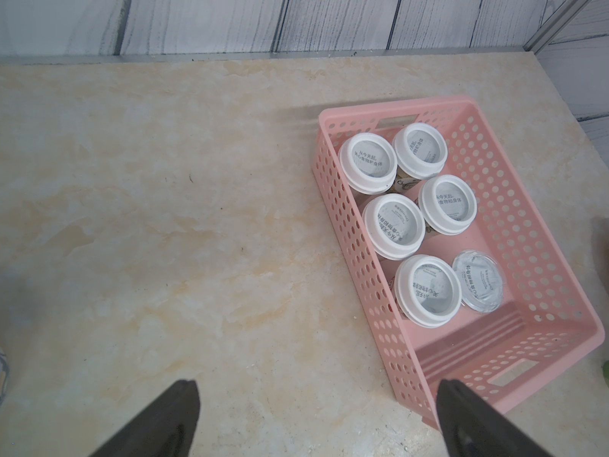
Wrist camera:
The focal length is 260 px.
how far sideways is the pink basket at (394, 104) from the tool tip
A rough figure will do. right 4 in
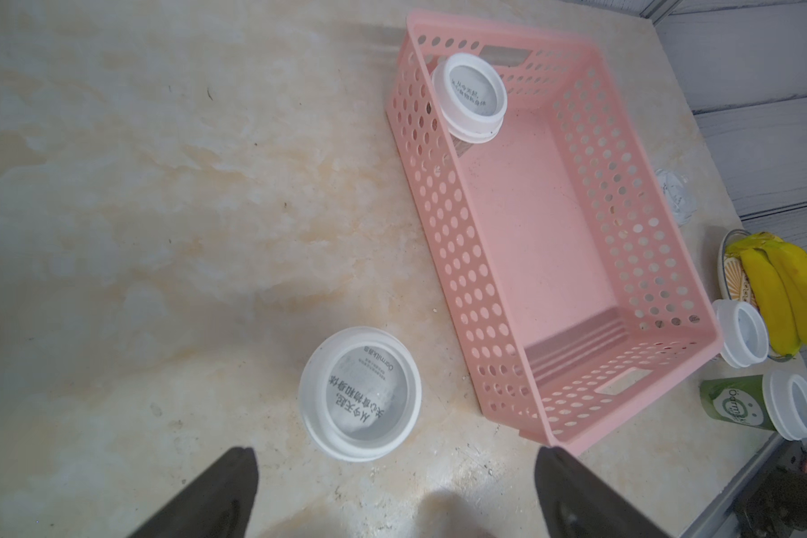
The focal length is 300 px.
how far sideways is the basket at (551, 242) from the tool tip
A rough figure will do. right 8 in
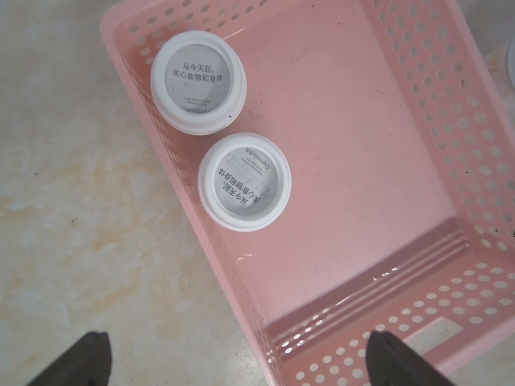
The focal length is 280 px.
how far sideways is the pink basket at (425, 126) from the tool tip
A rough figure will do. right 8 in
